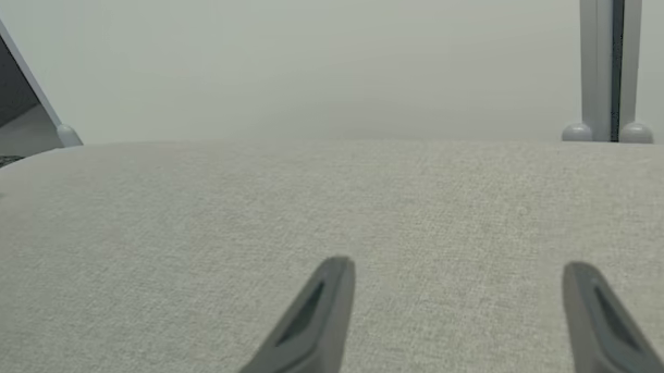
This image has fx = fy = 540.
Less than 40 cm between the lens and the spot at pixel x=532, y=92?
Nope

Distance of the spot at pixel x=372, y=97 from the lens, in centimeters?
Looks like 76.7 cm.

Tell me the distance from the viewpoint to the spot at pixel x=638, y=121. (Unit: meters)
Roughly 0.589 m.

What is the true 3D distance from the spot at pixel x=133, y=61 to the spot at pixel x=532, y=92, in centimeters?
roughly 64.7 cm

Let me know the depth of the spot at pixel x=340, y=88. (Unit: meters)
It's 0.790 m away.

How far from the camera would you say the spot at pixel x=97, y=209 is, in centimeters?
Somewhere near 45.2 cm.

